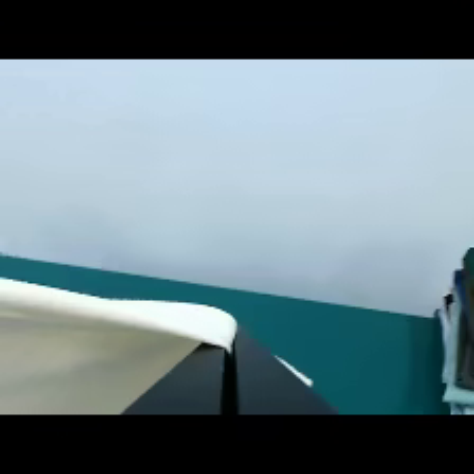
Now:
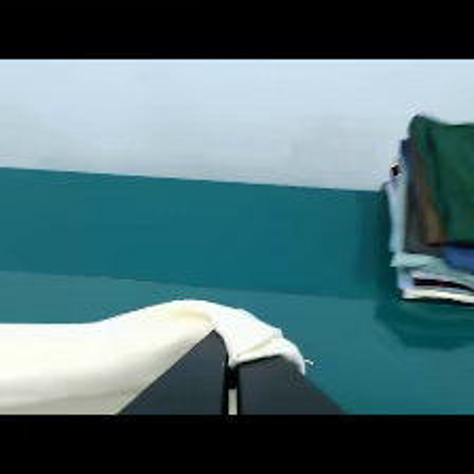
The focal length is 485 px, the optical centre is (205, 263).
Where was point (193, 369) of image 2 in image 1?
on the gripper
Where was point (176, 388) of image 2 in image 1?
on the gripper
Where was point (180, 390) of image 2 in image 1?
on the gripper
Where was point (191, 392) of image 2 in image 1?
on the gripper
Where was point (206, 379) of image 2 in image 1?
on the gripper
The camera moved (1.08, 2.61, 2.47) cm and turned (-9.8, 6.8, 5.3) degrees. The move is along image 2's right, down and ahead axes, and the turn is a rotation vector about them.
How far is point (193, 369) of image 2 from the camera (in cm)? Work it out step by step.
In image 1: it moves with the camera, so can't triangulate
Depth by eye ≈ 12.8 cm
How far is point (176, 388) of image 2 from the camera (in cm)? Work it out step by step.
In image 1: it moves with the camera, so can't triangulate
Depth by eye ≈ 11.7 cm
